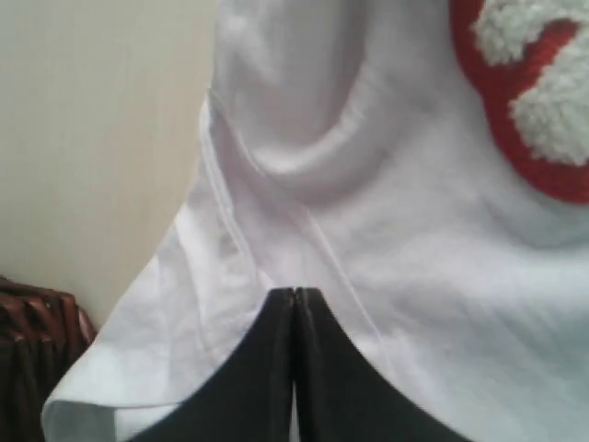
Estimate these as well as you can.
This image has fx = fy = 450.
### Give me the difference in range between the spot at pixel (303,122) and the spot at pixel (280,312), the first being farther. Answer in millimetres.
48

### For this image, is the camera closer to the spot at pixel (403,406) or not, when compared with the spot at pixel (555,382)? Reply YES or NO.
YES.

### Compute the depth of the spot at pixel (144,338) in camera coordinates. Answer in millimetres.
189

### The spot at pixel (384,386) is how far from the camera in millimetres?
74

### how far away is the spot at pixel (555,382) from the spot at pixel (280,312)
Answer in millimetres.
77

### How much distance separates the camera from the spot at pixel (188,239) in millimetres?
179

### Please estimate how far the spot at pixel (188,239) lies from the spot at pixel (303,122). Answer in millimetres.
68

